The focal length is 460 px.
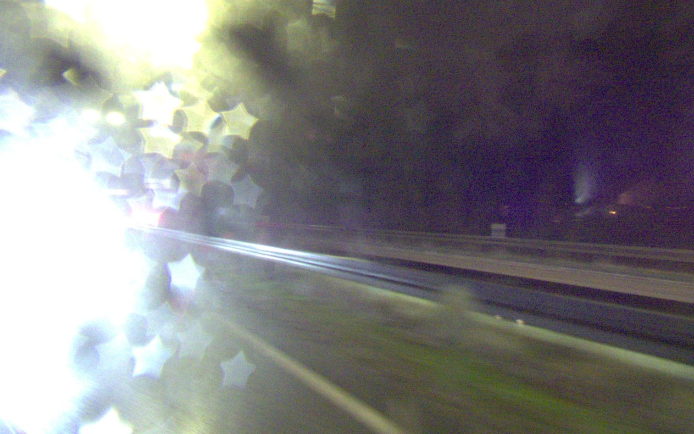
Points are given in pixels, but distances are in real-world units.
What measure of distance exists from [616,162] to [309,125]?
94.7 ft

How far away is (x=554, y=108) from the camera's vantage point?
134 ft

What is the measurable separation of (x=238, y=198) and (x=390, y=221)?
3074cm

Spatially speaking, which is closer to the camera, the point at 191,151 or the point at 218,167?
the point at 218,167

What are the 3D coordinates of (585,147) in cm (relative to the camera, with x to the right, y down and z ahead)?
(1346, -377, 2490)

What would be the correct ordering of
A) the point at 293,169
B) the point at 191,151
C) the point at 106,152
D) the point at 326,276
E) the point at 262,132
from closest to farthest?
the point at 326,276 → the point at 106,152 → the point at 262,132 → the point at 293,169 → the point at 191,151

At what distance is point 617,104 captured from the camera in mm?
23694

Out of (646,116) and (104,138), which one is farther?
(104,138)

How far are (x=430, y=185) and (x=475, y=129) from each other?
3075 cm

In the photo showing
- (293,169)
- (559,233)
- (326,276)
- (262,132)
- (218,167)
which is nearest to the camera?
(326,276)

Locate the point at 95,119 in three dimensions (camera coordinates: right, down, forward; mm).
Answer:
(-24048, -9171, 45481)

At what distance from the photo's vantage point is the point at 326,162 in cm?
4544

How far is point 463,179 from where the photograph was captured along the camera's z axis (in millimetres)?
28345

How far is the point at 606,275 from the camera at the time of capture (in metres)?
12.2

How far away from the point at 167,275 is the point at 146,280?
79 cm

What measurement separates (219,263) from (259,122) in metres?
48.7

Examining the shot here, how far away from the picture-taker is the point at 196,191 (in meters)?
66.7

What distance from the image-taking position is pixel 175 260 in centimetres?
1309

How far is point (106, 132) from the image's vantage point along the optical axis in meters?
45.5

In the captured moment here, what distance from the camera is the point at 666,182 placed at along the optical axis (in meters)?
25.1

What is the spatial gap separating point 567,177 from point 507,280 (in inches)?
1601

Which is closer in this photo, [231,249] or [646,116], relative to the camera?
[231,249]

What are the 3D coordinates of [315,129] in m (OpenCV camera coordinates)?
(-3.15, -8.54, 46.11)
